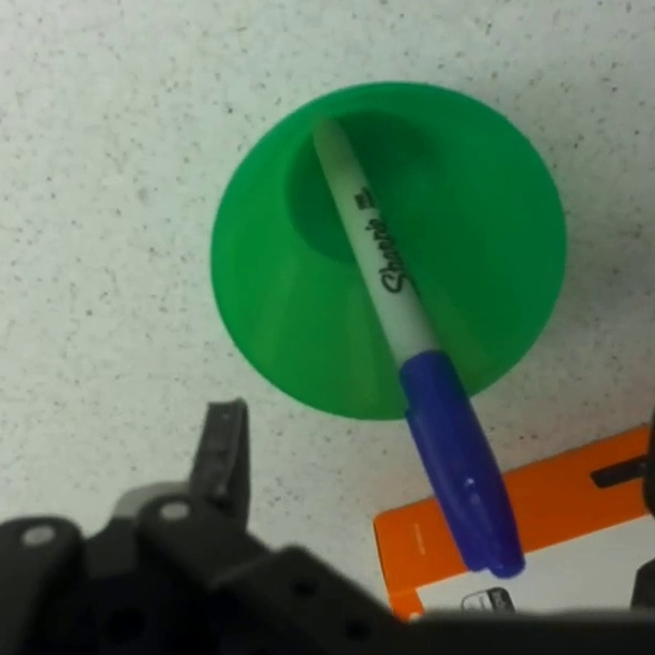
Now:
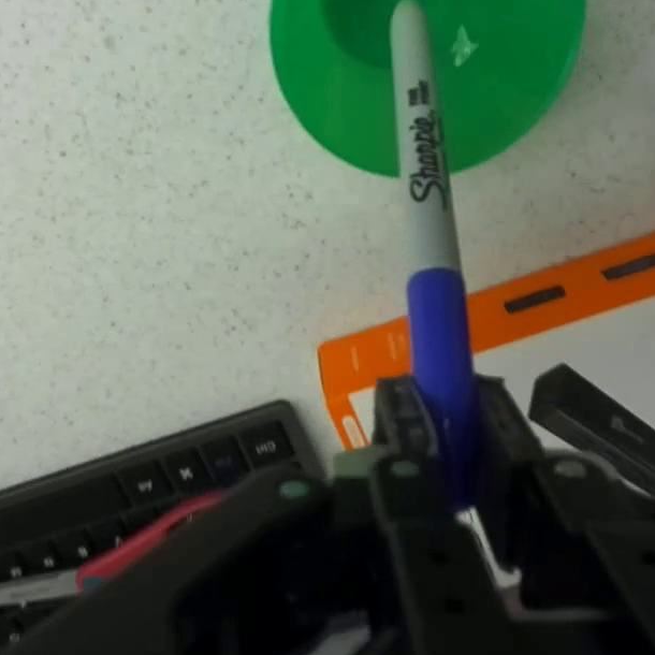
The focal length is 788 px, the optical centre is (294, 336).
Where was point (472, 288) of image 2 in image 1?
[549, 451]
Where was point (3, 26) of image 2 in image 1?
[28, 181]
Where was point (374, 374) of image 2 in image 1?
[442, 563]
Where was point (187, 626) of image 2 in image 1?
on the gripper
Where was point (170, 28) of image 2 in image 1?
[209, 179]
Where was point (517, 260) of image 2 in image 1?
[599, 420]
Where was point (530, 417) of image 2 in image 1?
[632, 611]
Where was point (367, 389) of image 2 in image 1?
[438, 580]
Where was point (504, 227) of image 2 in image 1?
[584, 384]
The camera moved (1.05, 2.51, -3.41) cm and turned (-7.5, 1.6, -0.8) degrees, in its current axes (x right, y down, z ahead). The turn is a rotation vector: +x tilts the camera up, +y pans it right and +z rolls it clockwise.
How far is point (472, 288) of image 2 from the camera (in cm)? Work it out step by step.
Match in image 1: (549, 451)
Lens distortion: small
With the camera's turn undone = (549, 451) rotated by (7.5, -1.6, 0.8) degrees = (521, 350)
Shift in y = 350 − 288 = 62 px
Pixels from centre = 350 − 336 = 14 px
Depth = (focal length × move down − pixels from centre × move ahead) ÷ shift = (788 × 2.51 − 14 × (-3.41)) ÷ 62 = (1977.88 − (-47.74)) ÷ 62 = 2025.62 ÷ 62 = 32.7 cm
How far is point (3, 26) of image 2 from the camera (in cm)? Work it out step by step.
Match in image 1: (28, 181)
Lens distortion: small
With the camera's turn undone = (28, 181) rotated by (7.5, -1.6, 0.8) degrees = (-4, 64)
Shift in y = 64 − 26 = 38 px
Pixels from centre = 64 − 336 = -272 px
Depth = (focal length × move down − pixels from centre × move ahead) ÷ shift = (788 × 2.51 − (-272) × (-3.41)) ÷ 38 = (1977.88 − 927.52) ÷ 38 = 1050.36 ÷ 38 = 27.6 cm
